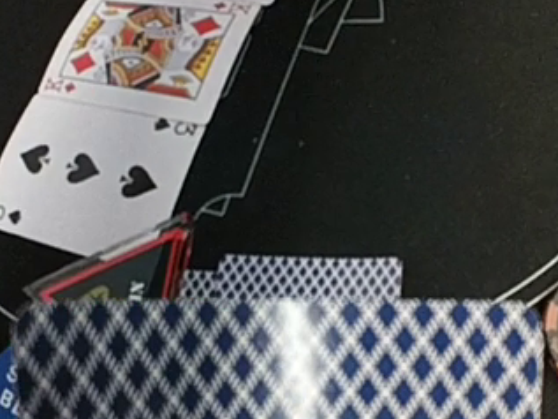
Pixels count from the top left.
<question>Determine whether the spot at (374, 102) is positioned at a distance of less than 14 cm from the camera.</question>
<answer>nope</answer>
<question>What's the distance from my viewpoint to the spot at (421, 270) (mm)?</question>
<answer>188</answer>
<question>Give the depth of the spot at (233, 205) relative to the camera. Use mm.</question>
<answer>208</answer>
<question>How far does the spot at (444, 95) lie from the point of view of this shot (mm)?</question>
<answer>208</answer>
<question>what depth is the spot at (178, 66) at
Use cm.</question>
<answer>23.3</answer>
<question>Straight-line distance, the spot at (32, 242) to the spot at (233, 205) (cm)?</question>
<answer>8.3</answer>
